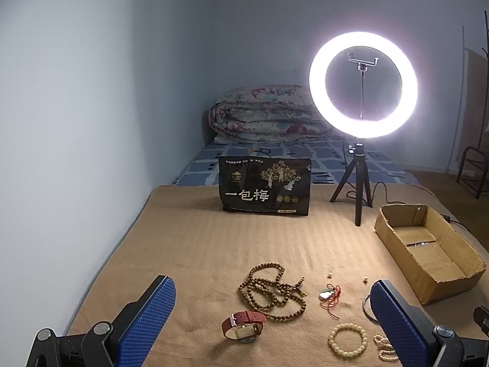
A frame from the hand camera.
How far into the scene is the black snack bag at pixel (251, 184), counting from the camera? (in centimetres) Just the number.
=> 59.9
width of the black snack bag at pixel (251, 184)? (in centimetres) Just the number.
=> 14.3
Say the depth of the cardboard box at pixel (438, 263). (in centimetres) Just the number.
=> 42.0
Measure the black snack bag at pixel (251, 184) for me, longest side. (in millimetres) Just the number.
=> 233
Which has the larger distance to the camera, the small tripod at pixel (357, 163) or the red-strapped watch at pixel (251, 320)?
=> small tripod
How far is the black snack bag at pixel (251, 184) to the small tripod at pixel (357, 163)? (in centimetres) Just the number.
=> 27.8
